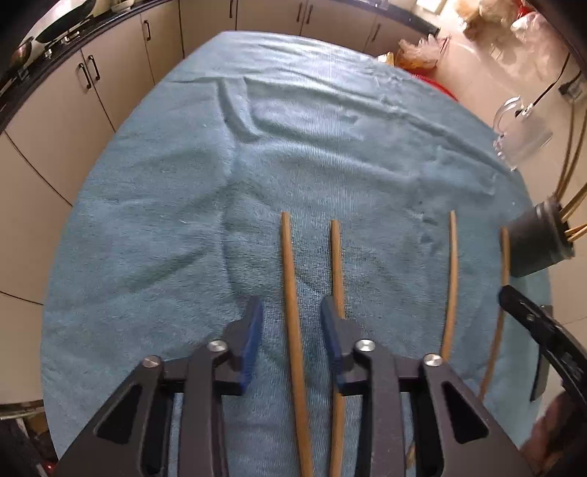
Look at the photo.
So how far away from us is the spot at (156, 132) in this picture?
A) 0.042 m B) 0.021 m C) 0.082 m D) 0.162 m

D

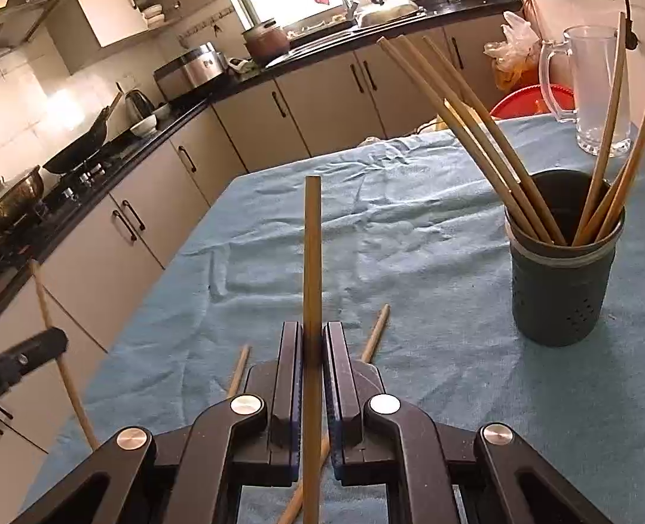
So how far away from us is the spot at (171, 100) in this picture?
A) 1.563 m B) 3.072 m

A

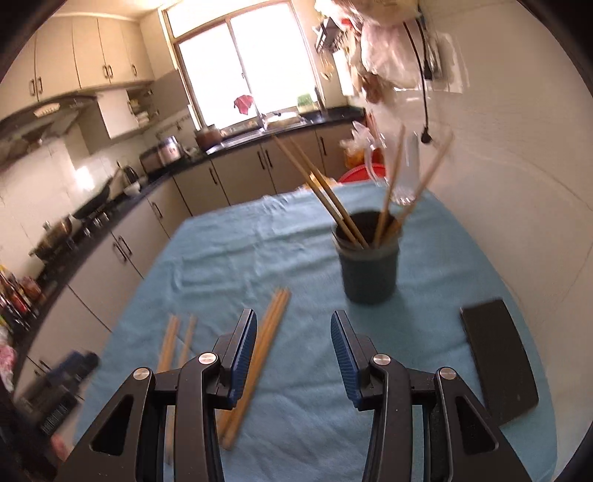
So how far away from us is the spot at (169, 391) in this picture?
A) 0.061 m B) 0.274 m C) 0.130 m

A

